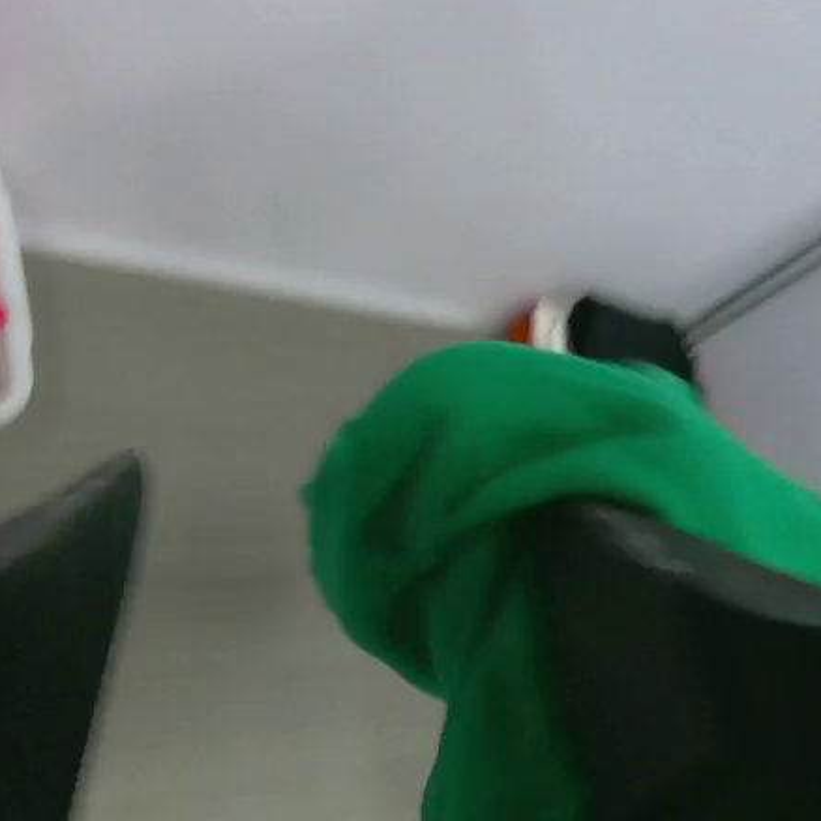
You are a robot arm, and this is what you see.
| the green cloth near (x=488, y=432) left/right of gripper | right |
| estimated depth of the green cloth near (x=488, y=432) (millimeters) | 128 |
